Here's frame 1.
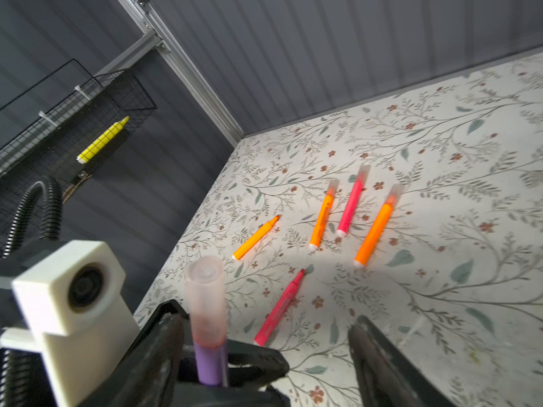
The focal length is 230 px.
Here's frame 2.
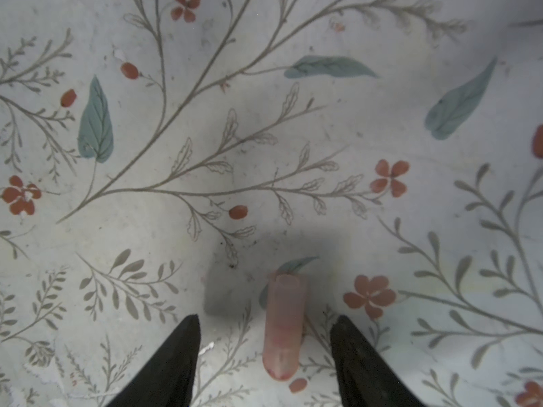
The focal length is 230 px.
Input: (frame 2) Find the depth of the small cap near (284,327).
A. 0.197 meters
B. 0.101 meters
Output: B
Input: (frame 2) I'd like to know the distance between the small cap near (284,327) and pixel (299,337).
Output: 0.008 meters.
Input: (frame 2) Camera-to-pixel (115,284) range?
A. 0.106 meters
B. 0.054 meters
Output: A
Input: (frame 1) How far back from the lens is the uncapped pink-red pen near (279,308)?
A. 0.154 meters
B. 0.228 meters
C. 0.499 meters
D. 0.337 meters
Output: D
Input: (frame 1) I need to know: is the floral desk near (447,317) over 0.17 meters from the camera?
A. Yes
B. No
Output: A
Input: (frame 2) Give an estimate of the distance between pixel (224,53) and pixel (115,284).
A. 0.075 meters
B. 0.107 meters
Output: B
